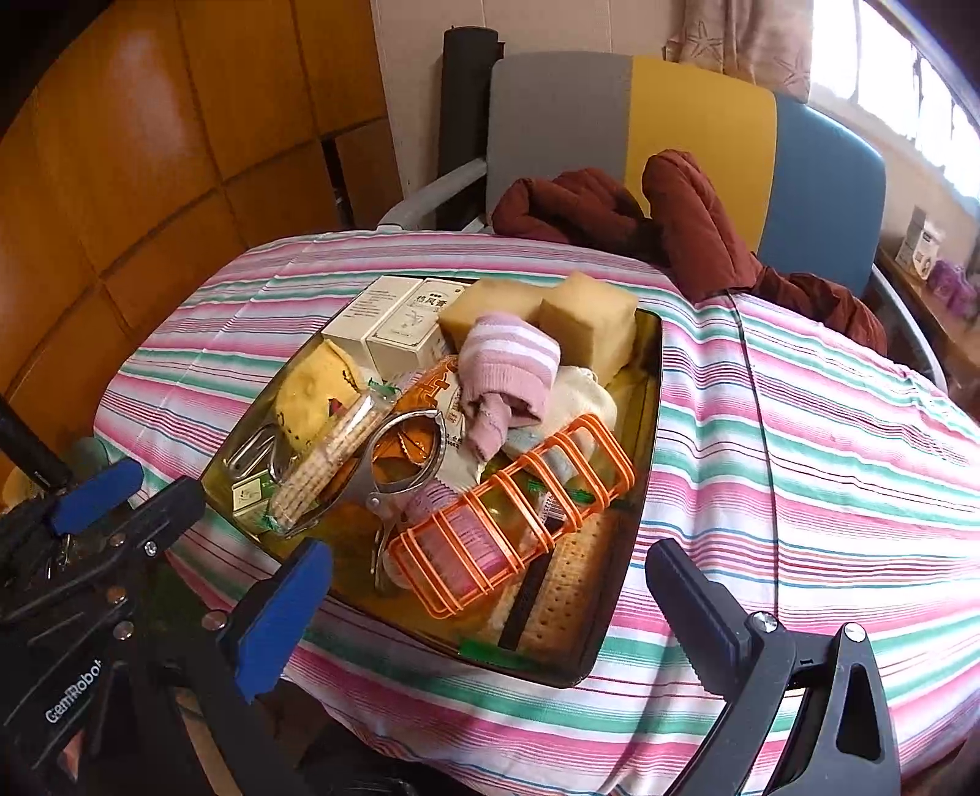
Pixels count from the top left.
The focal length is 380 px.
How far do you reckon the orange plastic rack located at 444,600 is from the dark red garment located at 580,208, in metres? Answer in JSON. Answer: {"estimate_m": 0.48}
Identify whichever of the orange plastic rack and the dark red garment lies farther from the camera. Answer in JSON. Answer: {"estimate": "dark red garment"}
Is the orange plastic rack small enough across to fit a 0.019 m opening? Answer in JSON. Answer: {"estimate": false}
